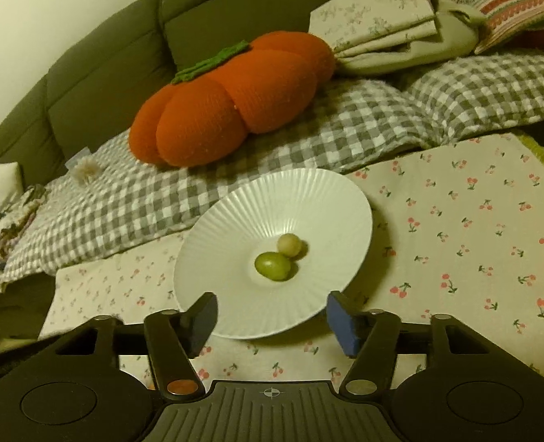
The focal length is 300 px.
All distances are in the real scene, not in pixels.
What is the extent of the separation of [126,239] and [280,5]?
692 mm

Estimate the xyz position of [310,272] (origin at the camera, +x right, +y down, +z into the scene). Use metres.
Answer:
(0.037, 0.049, 0.285)

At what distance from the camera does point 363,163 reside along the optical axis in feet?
1.142

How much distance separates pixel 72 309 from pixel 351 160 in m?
0.493

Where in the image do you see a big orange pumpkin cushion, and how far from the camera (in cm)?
(232, 102), 36.6 cm

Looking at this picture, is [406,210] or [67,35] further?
[67,35]

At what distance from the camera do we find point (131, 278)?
41.3 centimetres

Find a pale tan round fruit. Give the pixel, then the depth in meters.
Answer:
(287, 245), 0.308 meters

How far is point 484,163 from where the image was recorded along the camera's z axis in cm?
28.3

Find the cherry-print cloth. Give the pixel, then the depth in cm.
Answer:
(476, 237), 23.9 cm

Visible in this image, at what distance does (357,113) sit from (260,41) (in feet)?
0.667

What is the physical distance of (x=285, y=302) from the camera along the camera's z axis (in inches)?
10.37

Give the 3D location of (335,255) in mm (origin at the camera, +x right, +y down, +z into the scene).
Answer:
(58, 32, 274)

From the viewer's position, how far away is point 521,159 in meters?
0.255

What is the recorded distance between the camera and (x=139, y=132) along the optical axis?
422 millimetres

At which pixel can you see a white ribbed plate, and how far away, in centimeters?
[313, 196], 33.6 centimeters

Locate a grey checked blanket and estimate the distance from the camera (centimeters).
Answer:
(232, 172), 41.7 centimeters

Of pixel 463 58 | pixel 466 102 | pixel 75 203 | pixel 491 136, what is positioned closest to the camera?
pixel 491 136

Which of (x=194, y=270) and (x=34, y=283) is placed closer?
(x=194, y=270)

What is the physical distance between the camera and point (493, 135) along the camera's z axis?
0.297 metres

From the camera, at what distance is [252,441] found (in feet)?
0.139

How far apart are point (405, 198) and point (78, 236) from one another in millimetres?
537

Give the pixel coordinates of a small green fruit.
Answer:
[272, 266]
